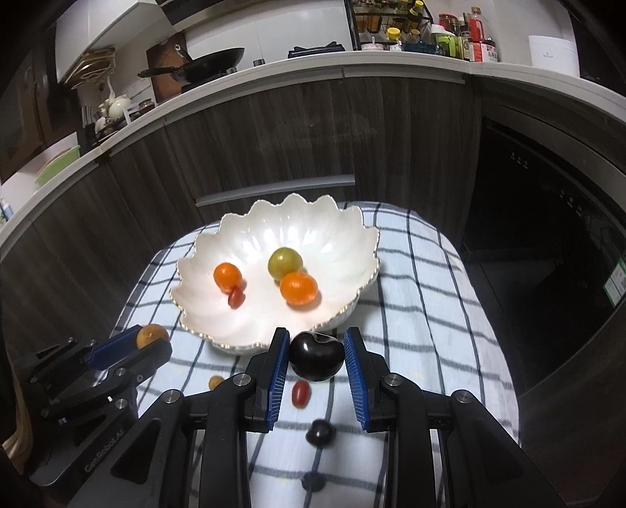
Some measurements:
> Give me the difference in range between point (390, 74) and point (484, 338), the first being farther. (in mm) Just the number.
243
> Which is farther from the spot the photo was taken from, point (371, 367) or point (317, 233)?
point (317, 233)
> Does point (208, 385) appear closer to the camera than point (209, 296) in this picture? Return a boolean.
true
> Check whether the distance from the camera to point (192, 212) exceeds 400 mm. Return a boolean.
true
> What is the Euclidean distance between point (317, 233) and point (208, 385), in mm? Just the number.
273
